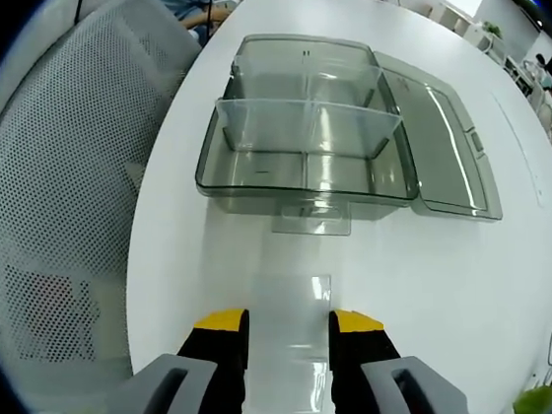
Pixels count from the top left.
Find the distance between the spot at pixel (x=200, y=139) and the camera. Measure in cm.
About 15.9 cm
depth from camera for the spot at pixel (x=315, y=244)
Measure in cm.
About 12.9 cm
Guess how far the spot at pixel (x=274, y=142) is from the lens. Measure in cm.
About 14.6 cm
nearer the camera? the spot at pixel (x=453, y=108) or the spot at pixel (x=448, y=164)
The spot at pixel (x=448, y=164)
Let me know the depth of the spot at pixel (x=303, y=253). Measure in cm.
About 12.7 cm
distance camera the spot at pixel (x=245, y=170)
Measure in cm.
About 14.6 cm
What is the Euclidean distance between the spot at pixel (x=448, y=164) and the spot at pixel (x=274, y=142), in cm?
About 13.9 cm
